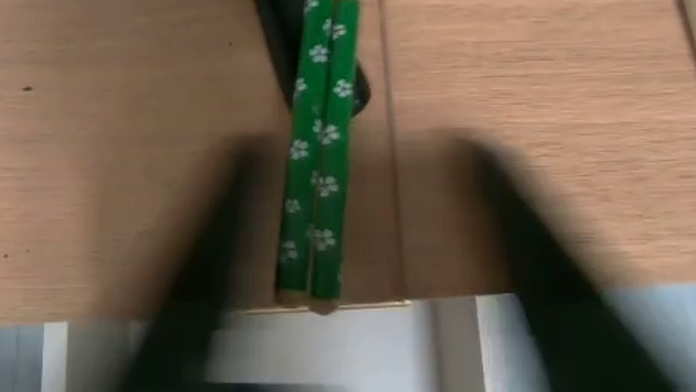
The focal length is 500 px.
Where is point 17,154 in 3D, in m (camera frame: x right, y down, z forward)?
(-0.095, -0.012, 0.138)

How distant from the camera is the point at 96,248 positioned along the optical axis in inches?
5.39

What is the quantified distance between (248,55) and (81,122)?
0.053m

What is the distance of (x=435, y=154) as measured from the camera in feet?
0.491

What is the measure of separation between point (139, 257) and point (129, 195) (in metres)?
0.018

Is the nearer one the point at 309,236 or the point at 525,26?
the point at 309,236

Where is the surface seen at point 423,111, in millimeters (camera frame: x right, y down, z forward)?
(23, -26, 152)

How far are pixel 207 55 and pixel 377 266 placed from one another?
8.1 cm

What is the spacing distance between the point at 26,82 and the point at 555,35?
0.545 ft

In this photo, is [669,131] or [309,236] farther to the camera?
[669,131]

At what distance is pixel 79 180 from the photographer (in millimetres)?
139

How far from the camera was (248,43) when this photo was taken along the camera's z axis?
0.492 ft

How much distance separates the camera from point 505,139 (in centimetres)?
15.4

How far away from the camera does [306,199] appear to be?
118 mm

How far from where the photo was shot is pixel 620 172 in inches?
6.20

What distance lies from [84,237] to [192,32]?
0.068m

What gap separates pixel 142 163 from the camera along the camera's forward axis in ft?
0.464

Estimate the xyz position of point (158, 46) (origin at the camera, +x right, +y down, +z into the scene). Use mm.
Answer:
(-58, -46, 147)

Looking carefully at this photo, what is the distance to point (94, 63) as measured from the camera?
0.472ft
